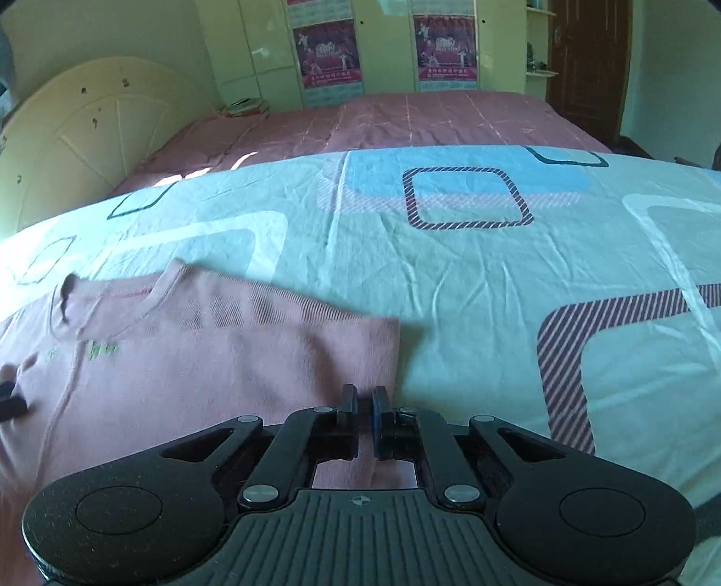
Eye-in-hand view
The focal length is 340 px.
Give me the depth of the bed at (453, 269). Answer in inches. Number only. 8.7
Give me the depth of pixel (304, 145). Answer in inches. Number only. 46.7
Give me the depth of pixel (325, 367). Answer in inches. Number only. 6.7
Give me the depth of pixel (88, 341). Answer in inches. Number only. 8.3
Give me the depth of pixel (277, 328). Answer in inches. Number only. 7.6
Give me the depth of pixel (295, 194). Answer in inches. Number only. 12.5
